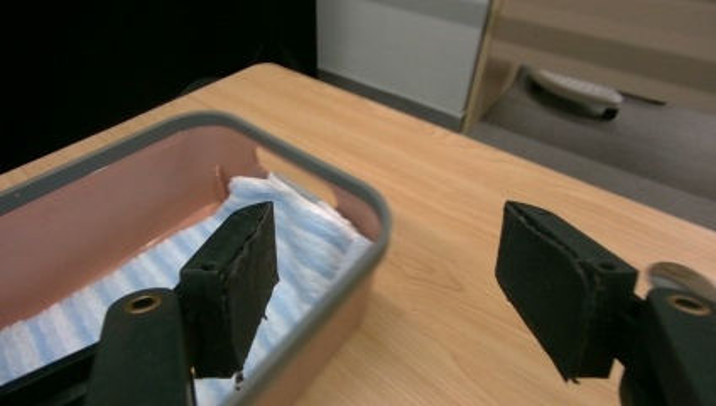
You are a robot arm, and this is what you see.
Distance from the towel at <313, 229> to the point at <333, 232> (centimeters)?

roughly 1.4 centimetres

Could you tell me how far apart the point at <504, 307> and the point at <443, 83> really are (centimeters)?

roughly 125.0 centimetres

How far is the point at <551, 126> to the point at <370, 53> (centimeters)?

roughly 79.9 centimetres

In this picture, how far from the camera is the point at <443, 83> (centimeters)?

roughly 137.6 centimetres

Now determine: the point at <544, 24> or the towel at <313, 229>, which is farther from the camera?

the point at <544, 24>

